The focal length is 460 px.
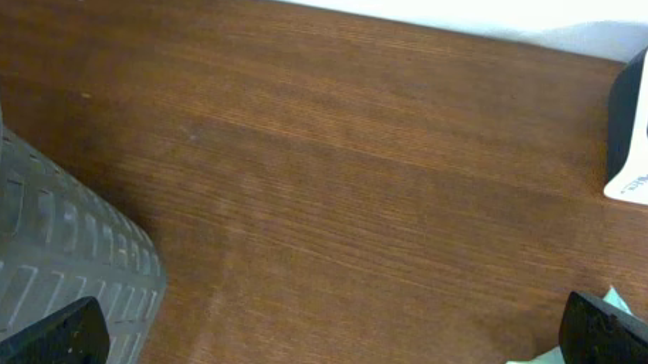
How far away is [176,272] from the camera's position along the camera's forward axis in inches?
16.19

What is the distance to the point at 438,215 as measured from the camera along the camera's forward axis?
40.6 centimetres

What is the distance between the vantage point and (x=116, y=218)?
12.33 inches

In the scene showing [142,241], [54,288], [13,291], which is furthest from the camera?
[142,241]

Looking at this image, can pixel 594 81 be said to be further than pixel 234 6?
No

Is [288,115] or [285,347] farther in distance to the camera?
[288,115]

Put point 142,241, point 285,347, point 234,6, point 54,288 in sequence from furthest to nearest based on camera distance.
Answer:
point 234,6 > point 285,347 > point 142,241 > point 54,288

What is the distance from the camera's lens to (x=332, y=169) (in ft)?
1.40

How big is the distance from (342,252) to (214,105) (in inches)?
7.60

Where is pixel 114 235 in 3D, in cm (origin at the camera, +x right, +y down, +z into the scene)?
(-12.9, 3.3, 28.9)

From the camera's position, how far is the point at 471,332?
1.234ft

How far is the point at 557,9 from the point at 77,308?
43.5 centimetres

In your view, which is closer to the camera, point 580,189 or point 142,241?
point 142,241

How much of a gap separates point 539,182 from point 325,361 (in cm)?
24.2

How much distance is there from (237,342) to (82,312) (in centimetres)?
32.1

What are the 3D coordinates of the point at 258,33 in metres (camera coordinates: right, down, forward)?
(-0.068, -0.157, 0.479)

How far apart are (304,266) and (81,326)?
1.049 ft

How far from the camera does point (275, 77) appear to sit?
0.46 m

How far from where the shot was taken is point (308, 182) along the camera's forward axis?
426mm

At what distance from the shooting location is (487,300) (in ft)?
1.25

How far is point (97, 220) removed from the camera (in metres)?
0.27

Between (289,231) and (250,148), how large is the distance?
0.297 feet

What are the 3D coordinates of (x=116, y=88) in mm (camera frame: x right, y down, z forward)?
(-212, -96, 472)
